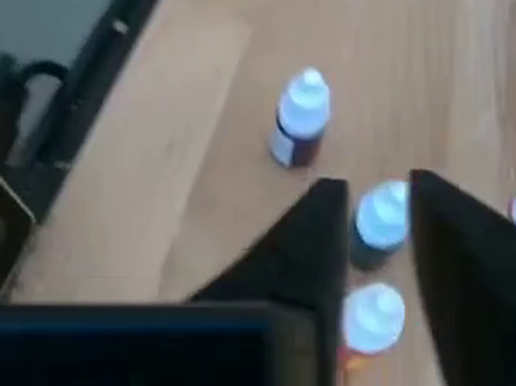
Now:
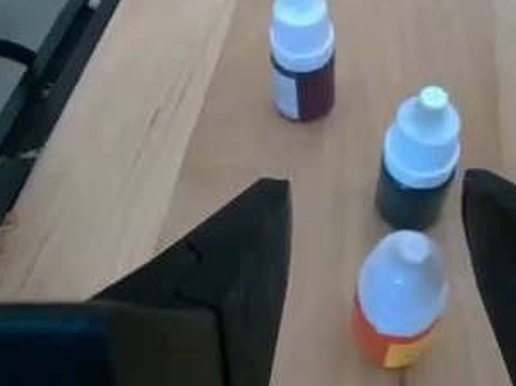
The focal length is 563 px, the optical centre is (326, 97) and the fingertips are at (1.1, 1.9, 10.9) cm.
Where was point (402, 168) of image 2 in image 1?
[370, 234]
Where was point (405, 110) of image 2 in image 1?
[378, 192]
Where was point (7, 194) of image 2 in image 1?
[44, 198]
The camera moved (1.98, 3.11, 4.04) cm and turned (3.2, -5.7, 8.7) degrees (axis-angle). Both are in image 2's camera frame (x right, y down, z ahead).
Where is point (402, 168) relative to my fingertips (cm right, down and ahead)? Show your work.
In image 1: (370, 234)
Lens distortion: small
Without the rotation = (370, 234) rotated by (-3.2, 5.7, -8.7) degrees = (451, 257)
Disparity in y = 257 − 168 = 89 px
Pixels from centre = 257 − 97 = 160 px
Depth = (focal length × move down − pixels from centre × move ahead) / disparity = (563 × 3.11 − 160 × 4.04) / 89 = (1750.93 − 646.4) / 89 = 1104.53 / 89 = 12.4 cm
Right of the camera = (x − centre x) × depth / focal length = (402 − 326) × 12.4 / 563 = 1.7 cm
Down from the camera = (y − centre y) × depth / focal length = (168 − 97) × 12.4 / 563 = 1.6 cm
Offset = (right, down, depth) − fingertips = (1.7, 1.6, 12.4) − (1.1, 1.9, 10.9) = (0.6, -0.3, 1.5) cm
Would the fingertips close on that exact spot? maybe
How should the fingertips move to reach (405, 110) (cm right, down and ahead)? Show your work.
In image 1: (378, 192)
Lens distortion: small
Without the rotation = (378, 192) rotated by (-3.2, 5.7, -8.7) degrees = (453, 213)
Disparity in y = 213 − 110 = 103 px
Pixels from centre = 213 − 97 = 116 px
Depth = (focal length × move down − pixels from centre × move ahead) / disparity = (563 × 3.11 − 116 × 4.04) / 103 = (1750.93 − 468.64) / 103 = 1282.29 / 103 = 12.4 cm
Right of the camera = (x − centre x) × depth / focal length = (405 − 326) × 12.4 / 563 = 1.7 cm
Down from the camera = (y − centre y) × depth / focal length = (110 − 97) × 12.4 / 563 = 0.3 cm
Offset = (right, down, depth) − fingertips = (1.7, 0.3, 12.4) − (1.1, 1.9, 10.9) = (0.6, -1.6, 1.5) cm
Would the fingertips close on that exact spot? no
